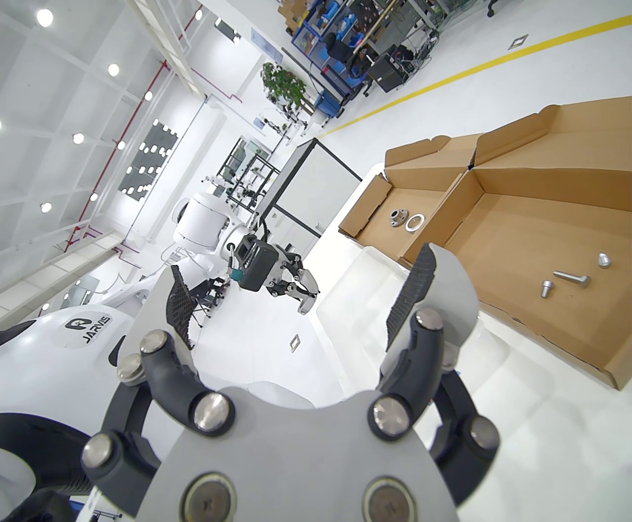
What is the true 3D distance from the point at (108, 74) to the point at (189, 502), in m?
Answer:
Approx. 5.66 meters.
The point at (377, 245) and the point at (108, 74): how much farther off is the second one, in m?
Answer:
Approx. 2.97 meters.
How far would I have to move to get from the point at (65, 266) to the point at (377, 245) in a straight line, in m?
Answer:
Approx. 6.62 meters.
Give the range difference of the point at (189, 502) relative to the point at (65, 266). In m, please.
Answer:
Approx. -4.73 meters.
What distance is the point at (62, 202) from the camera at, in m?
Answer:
Approx. 4.33 meters.
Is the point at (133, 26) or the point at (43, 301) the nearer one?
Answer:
The point at (133, 26).
